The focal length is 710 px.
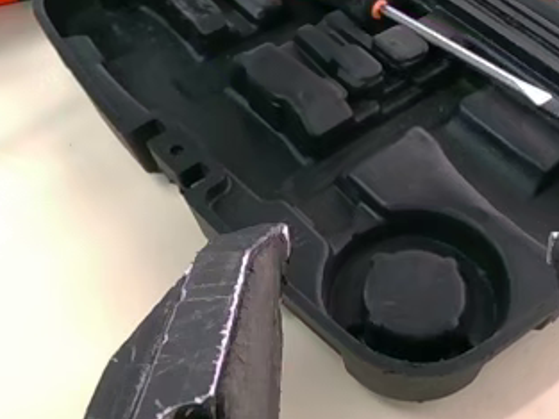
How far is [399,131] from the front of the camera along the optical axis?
26.9 cm

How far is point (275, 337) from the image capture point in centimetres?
9.3

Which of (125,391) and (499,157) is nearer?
(125,391)

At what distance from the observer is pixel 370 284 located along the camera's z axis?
218 mm

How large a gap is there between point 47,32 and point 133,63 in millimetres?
34

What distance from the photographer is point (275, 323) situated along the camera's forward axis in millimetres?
94

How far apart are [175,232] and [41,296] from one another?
0.048 meters

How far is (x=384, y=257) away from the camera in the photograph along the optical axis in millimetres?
224

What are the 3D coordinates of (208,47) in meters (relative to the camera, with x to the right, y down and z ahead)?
(-0.028, -0.067, 0.301)

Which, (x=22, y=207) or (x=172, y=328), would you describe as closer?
(x=172, y=328)

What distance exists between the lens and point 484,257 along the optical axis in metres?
0.220

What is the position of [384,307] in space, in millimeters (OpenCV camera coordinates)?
(32, 30, 213)

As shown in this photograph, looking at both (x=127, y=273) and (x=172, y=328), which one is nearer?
(x=172, y=328)

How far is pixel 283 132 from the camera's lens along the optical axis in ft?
0.898

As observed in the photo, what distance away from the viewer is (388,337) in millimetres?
209

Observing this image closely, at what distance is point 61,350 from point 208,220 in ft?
0.203

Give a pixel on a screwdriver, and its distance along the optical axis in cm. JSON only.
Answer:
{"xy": [461, 49], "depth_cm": 27.5}

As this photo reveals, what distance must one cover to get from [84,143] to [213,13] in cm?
7.5
